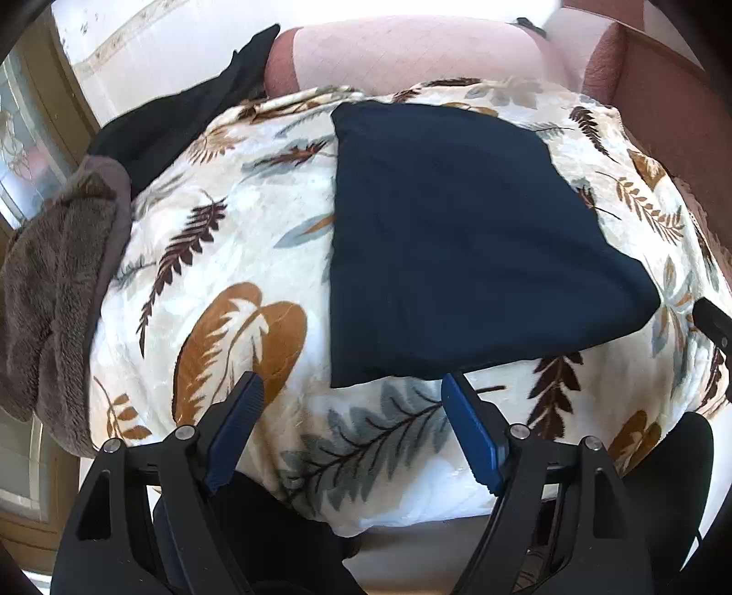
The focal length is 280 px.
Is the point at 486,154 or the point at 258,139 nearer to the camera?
the point at 486,154

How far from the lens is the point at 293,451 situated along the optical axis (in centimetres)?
16.3

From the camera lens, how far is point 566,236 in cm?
14.8

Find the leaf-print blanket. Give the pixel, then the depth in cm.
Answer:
(220, 284), 23.3 cm

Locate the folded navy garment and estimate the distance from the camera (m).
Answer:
[462, 238], 0.161 m

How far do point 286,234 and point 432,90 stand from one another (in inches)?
19.63

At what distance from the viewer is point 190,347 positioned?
0.670 ft

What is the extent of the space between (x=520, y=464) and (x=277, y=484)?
16.5 cm

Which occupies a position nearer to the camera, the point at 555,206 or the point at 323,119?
the point at 555,206

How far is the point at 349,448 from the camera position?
0.16 meters

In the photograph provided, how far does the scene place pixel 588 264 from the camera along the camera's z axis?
13.7cm

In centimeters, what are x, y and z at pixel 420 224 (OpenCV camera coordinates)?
(4.2, -5.0, 17.4)

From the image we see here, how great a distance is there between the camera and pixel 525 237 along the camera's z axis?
0.502 ft

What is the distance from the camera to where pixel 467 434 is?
81 mm

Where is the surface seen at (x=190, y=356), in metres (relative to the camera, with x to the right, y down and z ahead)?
(-0.134, 0.045, 0.200)

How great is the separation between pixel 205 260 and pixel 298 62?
546mm

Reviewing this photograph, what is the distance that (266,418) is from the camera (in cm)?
17.3

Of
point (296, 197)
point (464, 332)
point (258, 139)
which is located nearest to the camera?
point (464, 332)

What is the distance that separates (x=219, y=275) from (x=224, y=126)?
1.445 ft

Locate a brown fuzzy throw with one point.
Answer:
(55,284)
